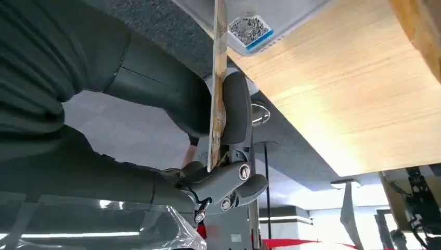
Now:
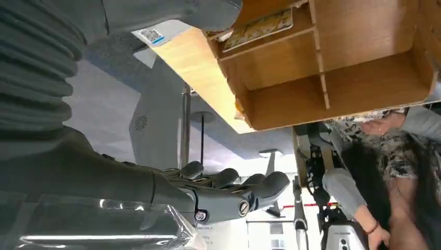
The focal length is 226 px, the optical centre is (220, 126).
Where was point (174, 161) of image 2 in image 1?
hidden
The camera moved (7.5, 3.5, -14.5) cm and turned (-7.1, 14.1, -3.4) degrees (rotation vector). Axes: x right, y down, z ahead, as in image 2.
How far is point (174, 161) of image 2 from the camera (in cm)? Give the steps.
Same point in image 1: hidden, so can't triangulate
Depth by eye ≈ 123.4 cm
